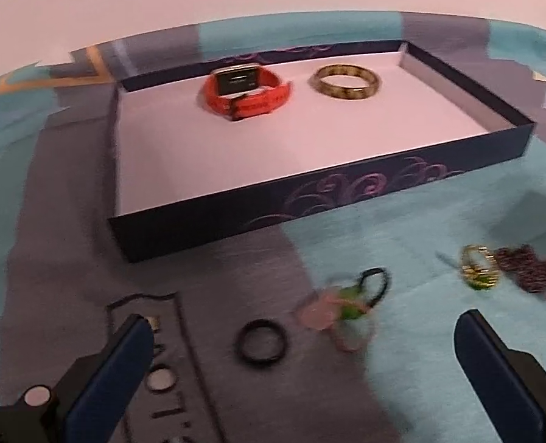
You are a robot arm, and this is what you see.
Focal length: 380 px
### What's the range from the camera to pixel (433, 220)?
205 mm

### Quick check: how far is pixel (237, 73) from pixel (275, 210)?
168 mm

### How much deeper does pixel (275, 210) sit in the image than pixel (412, 428)?
74 mm

